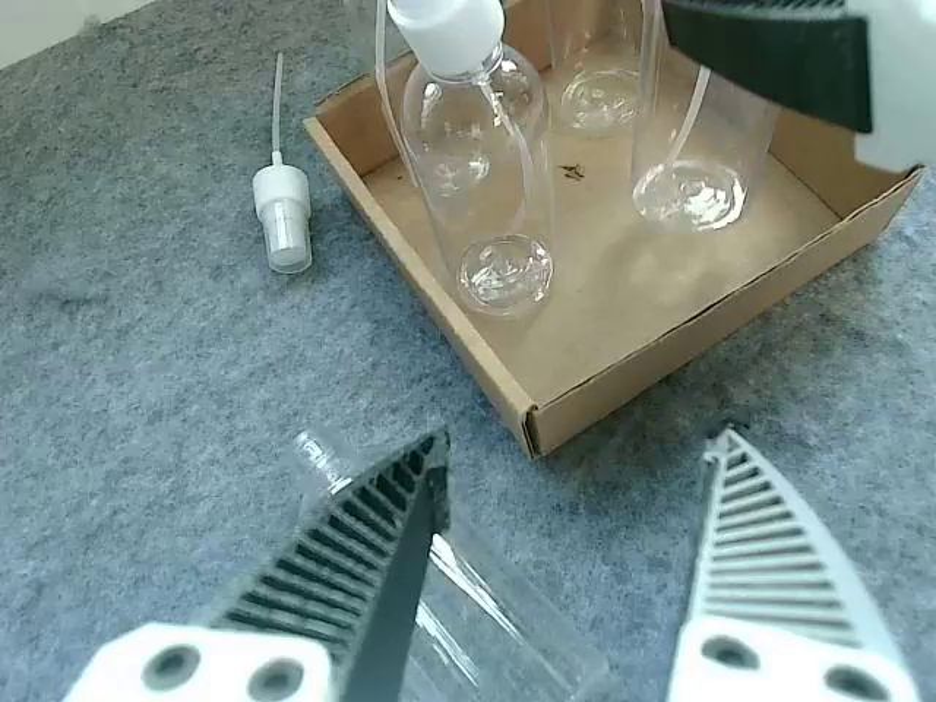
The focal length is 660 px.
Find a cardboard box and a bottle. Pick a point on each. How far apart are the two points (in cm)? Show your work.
Cardboard box: at (645, 296), depth ≈ 23.7 cm
Bottle: at (476, 116), depth ≈ 17.0 cm
Offset across the image ≈ 7.4 cm
Depth offset = 23.7 − 17.0 = 6.7 cm
Total distance = √(offset across the image² + depth offset²) = √(7.4² + 6.7²) = 10.0 cm
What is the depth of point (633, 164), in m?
0.239
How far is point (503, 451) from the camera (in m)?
0.220
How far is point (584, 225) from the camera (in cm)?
25.5
